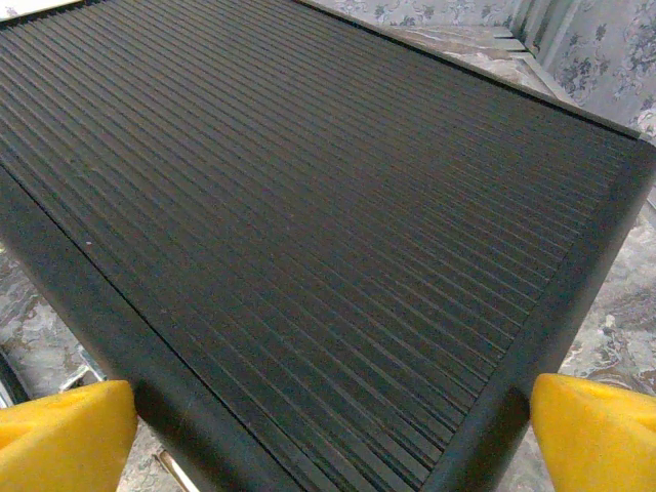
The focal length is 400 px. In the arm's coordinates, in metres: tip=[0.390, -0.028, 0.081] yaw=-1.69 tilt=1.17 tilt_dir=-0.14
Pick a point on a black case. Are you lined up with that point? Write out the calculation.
Black case: at (328, 205)
Spot straight below the gripper: (333, 400)
Error right in the picture: about 0.000 m
Error up in the picture: about 0.064 m
Picture right, in the arm's axes = (cos(yaw), sin(yaw)) = (cos(-1.69), sin(-1.69)) = (-0.119, -0.993)
Picture up, in the arm's axes = (-sin(yaw), cos(yaw)) = (0.993, -0.119)
Move = error right * picture right + error up * picture up = 0.000 * (-0.119, -0.993) + 0.064 * (0.993, -0.119) = (0.064, -0.008) m
Goal = tip + move = (0.390, -0.028) + (0.064, -0.008) = (0.454, -0.036) m
Length of the move = sqrt(0.064^2 + (-0.008)^2) = 0.064 m
Lined up (within 0.02 m)? 0.064 >= 0.02, so no
